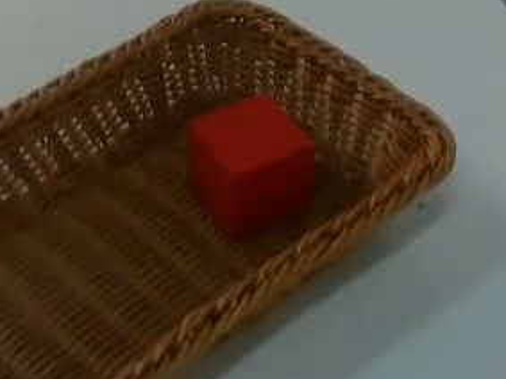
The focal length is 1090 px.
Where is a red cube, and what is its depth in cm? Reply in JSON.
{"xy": [249, 152], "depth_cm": 56.2}
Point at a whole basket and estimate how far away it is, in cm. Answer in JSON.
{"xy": [40, 267], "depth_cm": 59.0}
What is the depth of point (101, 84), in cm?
61.6
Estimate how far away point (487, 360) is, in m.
0.555
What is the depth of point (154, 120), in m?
0.651
